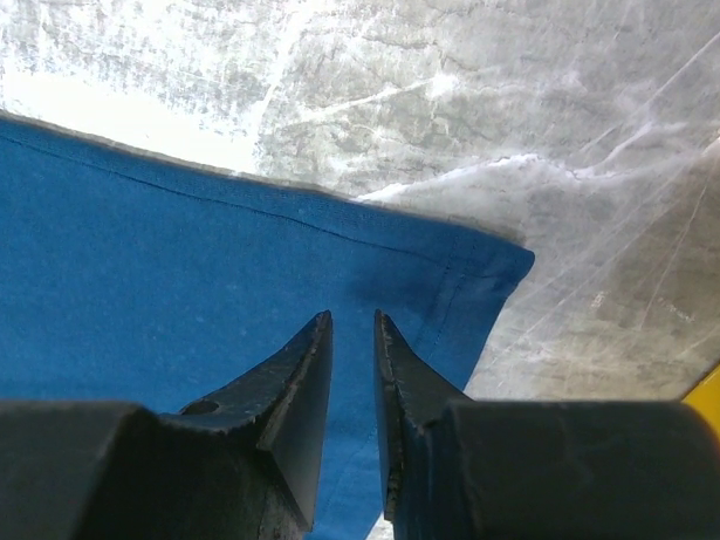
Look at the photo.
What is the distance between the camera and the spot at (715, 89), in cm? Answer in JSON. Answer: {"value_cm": 12.4}
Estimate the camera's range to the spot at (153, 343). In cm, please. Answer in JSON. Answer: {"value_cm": 18.8}
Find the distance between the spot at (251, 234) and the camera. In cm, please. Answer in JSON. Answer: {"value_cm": 15.9}
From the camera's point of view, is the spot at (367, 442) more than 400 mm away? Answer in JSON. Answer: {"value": false}
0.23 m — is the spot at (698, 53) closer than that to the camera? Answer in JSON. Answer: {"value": true}
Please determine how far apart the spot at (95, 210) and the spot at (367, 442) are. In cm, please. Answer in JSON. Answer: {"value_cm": 14.6}
